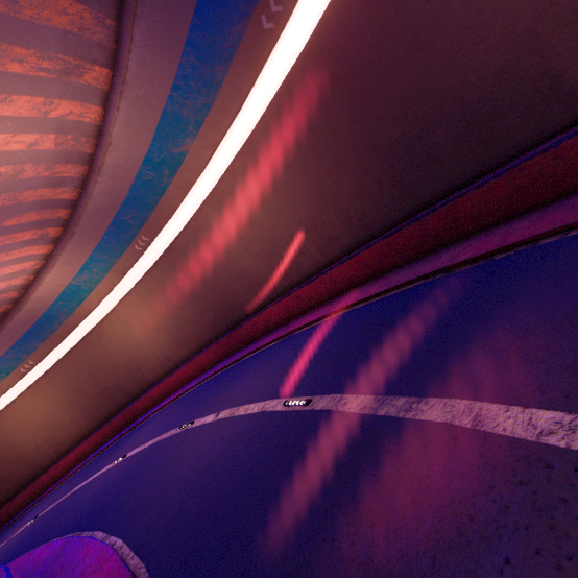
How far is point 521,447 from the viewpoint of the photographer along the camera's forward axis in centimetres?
370

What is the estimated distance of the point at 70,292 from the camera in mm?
23131

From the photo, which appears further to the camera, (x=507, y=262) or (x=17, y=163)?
(x=17, y=163)

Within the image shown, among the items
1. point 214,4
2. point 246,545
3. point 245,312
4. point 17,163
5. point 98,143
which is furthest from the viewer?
point 245,312

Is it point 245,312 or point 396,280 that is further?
point 245,312

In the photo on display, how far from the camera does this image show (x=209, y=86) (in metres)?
12.6

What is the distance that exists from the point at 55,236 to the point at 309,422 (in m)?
18.2

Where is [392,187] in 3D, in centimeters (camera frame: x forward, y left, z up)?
(1146, -354, 344)

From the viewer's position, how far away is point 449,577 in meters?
3.10

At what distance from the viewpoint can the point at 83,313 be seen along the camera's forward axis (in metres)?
24.7

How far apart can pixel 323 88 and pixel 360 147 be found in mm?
2166

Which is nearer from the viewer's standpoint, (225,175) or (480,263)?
(480,263)

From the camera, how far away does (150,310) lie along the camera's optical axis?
23.4 meters

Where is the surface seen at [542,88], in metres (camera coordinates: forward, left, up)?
(7.57, -5.66, 4.48)

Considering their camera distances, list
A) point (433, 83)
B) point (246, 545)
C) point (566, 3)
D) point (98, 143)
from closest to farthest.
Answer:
point (246, 545) → point (566, 3) → point (433, 83) → point (98, 143)

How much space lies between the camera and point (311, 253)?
15.4 meters

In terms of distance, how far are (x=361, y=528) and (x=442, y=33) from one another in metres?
10.4

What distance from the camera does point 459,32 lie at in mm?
7996

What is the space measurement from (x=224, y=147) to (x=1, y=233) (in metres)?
11.1

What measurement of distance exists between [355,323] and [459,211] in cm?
459

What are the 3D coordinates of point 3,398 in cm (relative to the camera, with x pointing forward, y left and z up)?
(2816, 2402, -923)

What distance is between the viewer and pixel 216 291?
2032 centimetres

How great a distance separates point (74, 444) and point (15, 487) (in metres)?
6.56
